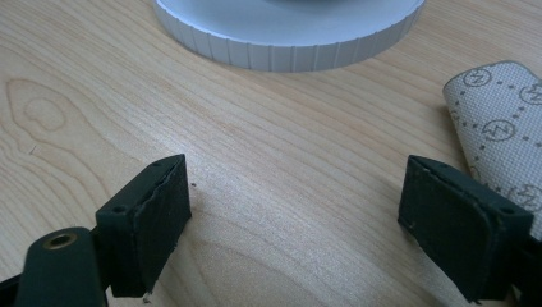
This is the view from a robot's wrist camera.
Can you tell how far pixel [520, 101] is from the camera?
Options: 4 cm | 9 cm
Answer:
9 cm
Tell me: the patterned cloth @ [503, 120] or pixel [79, 76], which is nearer the camera?
Options: pixel [79, 76] | the patterned cloth @ [503, 120]
Answer:
the patterned cloth @ [503, 120]
Need depth of pixel [358, 216] from the camera.
Options: 5 cm | 10 cm
Answer:
10 cm
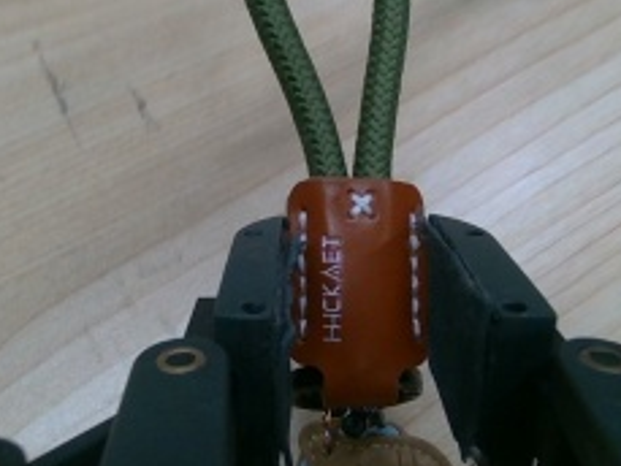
Can you tell how far the keychain @ [356, 296] is from the camera?
Options: 10 cm | 21 cm
Answer:
10 cm
Need depth of pixel [145, 25] from the camera.
Options: 18 cm | 36 cm
Answer:
18 cm
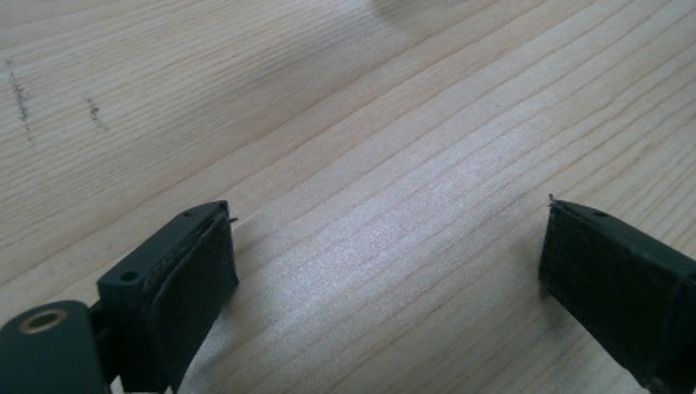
Can you tell how far the bench @ [329, 107] is from the camera?
Options: 12 cm | 8 cm | 26 cm | 18 cm
Answer:
12 cm
Need depth of pixel [609, 238] from the camera.
Options: 7 cm | 3 cm
Answer:
7 cm
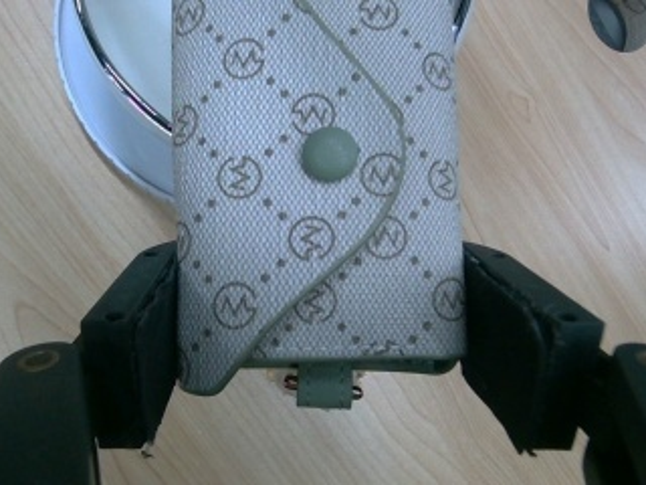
Can you tell how far pixel [507, 447] is from the camera?
Options: 36 cm | 52 cm | 25 cm
Answer:
25 cm
Need depth of pixel [287, 170] from the camera.
Options: 4 cm | 17 cm | 8 cm
Answer:
8 cm
